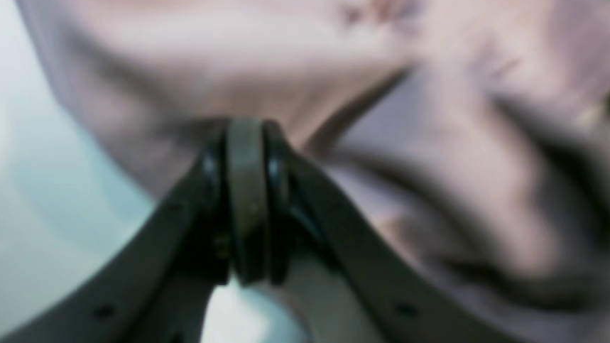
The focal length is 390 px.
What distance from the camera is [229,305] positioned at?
0.513ft

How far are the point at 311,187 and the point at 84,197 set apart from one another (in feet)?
0.330

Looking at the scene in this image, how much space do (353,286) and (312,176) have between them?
35mm

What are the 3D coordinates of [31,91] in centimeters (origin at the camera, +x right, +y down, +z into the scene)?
(-10.5, -3.1, 13.8)

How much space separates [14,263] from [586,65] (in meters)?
0.278

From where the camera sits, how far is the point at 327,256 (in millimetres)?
74

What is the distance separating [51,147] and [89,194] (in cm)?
2.3

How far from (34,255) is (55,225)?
13 millimetres

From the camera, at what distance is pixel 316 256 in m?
0.079

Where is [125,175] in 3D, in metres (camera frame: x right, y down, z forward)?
(-0.071, 0.002, 0.146)

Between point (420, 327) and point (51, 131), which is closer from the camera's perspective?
point (420, 327)

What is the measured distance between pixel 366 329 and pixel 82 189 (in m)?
0.126

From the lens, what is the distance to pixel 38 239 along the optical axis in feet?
0.439

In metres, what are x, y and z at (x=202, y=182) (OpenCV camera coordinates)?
(-0.024, 0.003, 0.090)

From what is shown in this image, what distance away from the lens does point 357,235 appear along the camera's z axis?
0.251ft

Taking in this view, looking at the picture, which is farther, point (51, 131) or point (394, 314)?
point (51, 131)

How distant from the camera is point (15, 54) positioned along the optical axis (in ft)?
0.452

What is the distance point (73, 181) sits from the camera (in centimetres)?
14.0

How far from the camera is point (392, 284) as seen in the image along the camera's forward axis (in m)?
0.065
